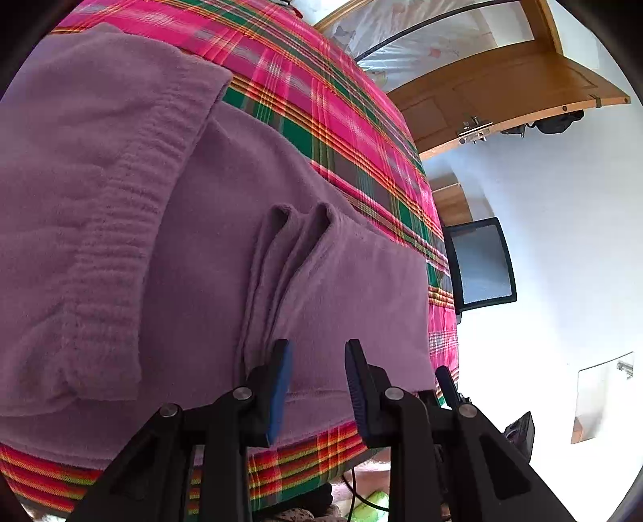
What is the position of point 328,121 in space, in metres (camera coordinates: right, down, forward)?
(0.011, -0.183, 0.238)

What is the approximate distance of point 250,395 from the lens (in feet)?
0.243

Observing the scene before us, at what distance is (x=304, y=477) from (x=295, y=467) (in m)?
0.014

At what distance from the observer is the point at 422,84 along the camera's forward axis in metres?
1.208

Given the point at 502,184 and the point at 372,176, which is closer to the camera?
the point at 372,176

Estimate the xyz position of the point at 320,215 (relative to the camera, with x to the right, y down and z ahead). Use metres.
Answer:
(0.001, -0.038, 0.136)

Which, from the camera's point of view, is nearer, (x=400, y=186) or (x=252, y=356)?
(x=252, y=356)

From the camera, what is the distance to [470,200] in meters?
1.140

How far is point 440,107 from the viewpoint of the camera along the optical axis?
0.966 metres

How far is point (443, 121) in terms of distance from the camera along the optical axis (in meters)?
0.892

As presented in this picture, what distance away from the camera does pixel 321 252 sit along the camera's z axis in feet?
0.439

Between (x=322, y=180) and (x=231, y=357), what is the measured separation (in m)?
0.134

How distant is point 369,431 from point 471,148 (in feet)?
5.399

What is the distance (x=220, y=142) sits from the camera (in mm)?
111

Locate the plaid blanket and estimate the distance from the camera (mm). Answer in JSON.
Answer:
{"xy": [322, 104], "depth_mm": 239}

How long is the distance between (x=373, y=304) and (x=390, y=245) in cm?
5.1

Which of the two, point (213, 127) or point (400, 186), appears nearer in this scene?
point (213, 127)

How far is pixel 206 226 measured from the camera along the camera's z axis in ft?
0.355

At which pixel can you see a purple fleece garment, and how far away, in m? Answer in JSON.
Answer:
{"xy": [209, 225], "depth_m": 0.110}
